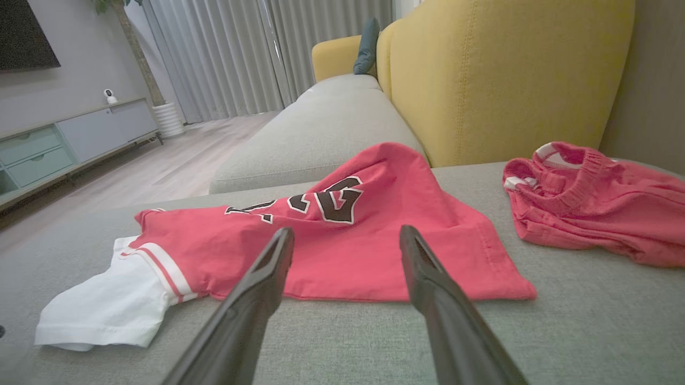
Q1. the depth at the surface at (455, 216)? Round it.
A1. About 26 centimeters.

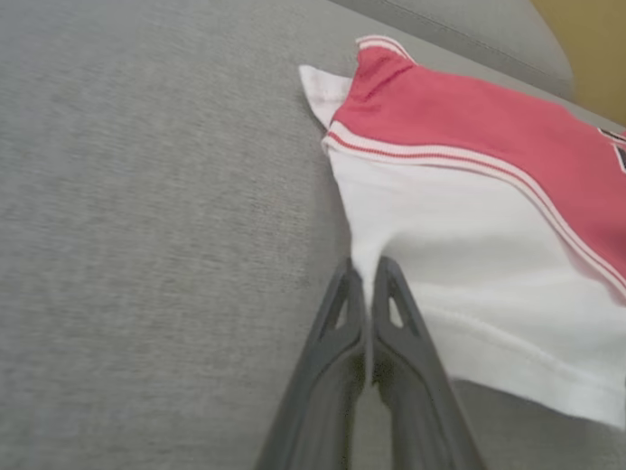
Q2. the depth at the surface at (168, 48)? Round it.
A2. About 20 centimeters.

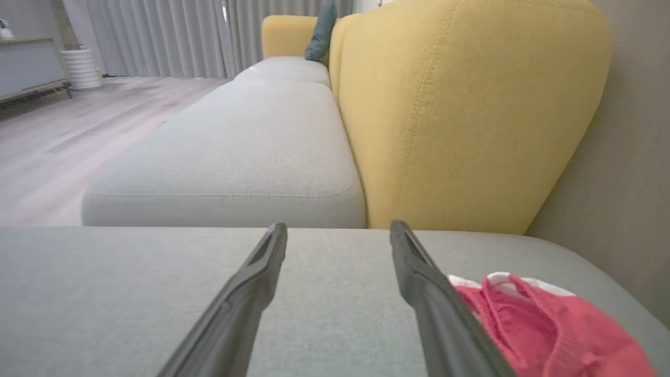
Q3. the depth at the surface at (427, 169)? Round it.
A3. About 41 centimeters.

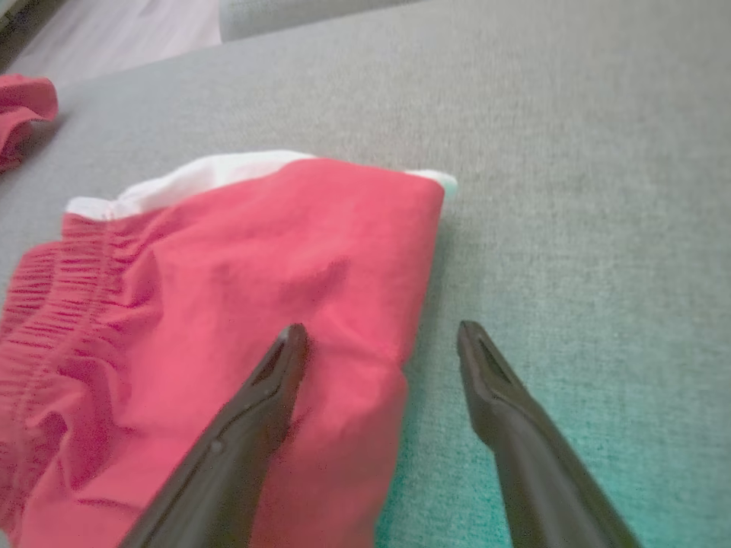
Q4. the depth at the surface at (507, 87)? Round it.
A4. About 18 centimeters.

